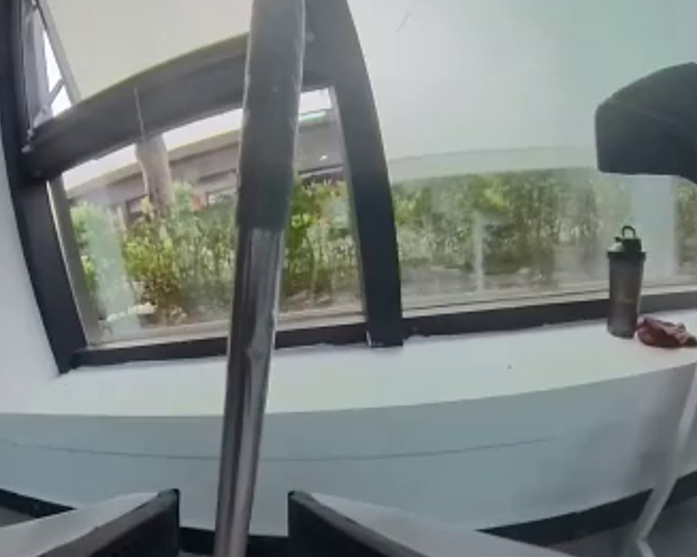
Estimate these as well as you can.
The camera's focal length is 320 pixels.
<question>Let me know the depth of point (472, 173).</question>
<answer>around 75.9 cm</answer>
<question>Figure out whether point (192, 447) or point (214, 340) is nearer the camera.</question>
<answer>point (192, 447)</answer>
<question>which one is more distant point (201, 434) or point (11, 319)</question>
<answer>point (11, 319)</answer>
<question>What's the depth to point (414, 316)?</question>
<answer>around 74.5 cm</answer>
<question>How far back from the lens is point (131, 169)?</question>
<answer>around 74.0 cm</answer>
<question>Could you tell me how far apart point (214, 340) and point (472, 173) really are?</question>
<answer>around 71.2 cm</answer>
